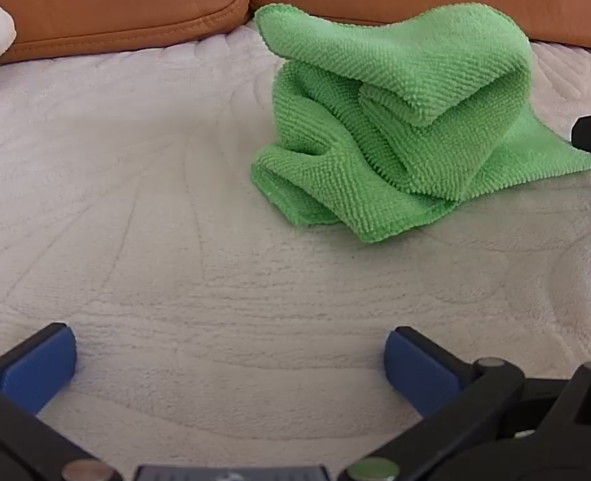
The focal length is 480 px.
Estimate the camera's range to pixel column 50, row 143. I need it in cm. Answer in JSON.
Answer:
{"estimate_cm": 22.3}
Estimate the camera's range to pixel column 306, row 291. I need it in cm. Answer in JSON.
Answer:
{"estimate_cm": 16.6}
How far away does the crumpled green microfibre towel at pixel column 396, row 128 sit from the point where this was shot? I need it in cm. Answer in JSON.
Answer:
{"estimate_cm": 17.1}
